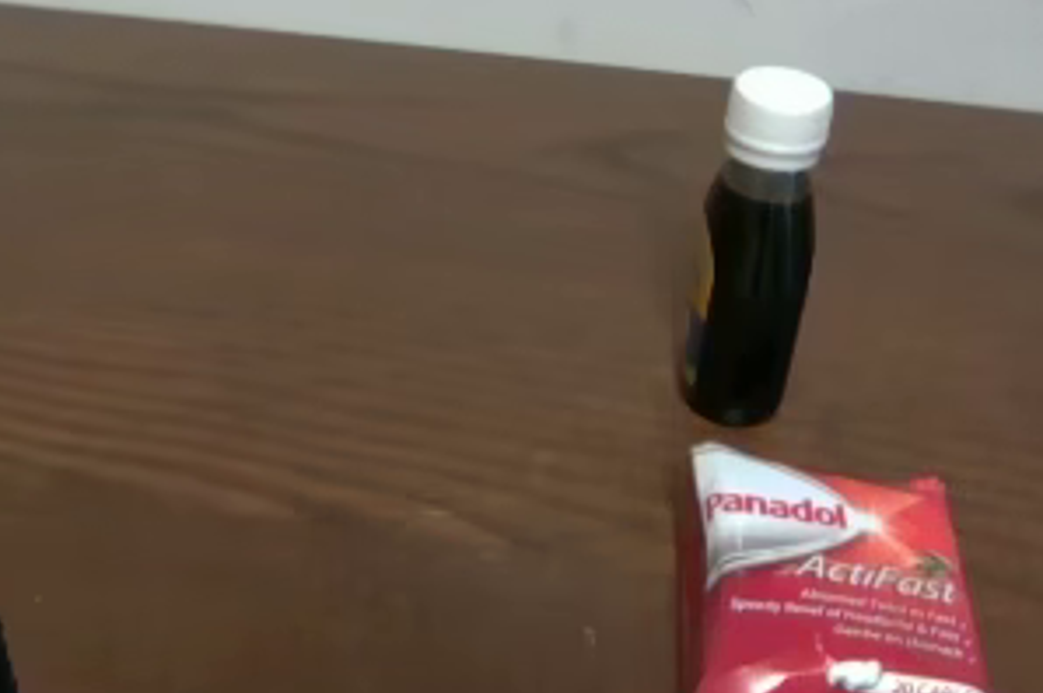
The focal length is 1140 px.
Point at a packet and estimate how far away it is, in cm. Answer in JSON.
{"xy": [834, 659], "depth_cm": 25.2}
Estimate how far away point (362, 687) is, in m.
0.28
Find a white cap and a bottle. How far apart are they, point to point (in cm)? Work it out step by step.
White cap: at (778, 99), depth: about 31.9 cm
Bottle: at (754, 260), depth: about 33.8 cm
Difference in the image plane: about 4.5 cm
Depth difference = 33.8 - 31.9 = 1.9 cm
Distance = sqrt(difference in the image plane^2 + depth difference^2) = sqrt(4.5^2 + 1.9^2) = 4.9 cm
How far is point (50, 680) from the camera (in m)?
0.28
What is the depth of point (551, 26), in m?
0.59
